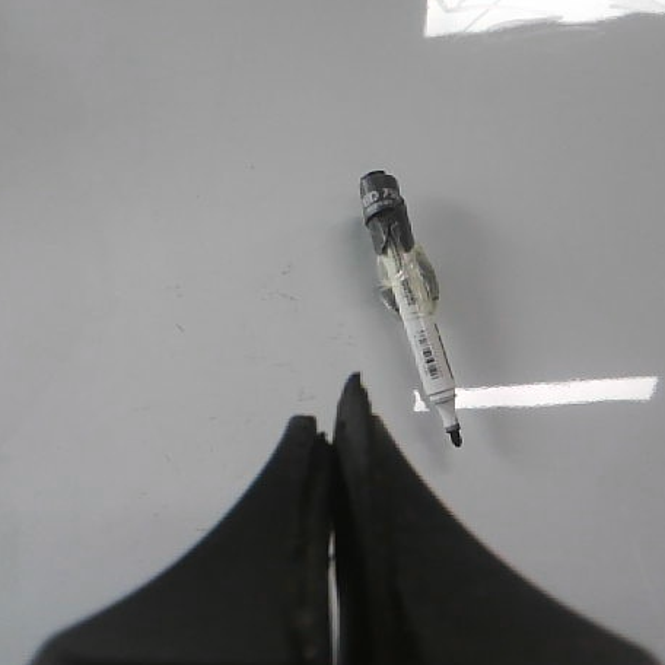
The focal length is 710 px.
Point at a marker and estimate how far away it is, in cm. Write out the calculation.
Location: (406, 273)
Edges: (382, 171), (437, 412)
Apparent size = √((437 - 382)² + (412 - 171)²) = 247 px
Real size ≈ 11.9 cm
Depth = focal length · real size / apparent size = 710 · 11.9 / 247 = 34.2 cm
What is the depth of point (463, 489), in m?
0.34
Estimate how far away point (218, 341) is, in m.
0.36
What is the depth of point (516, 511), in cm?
34.1
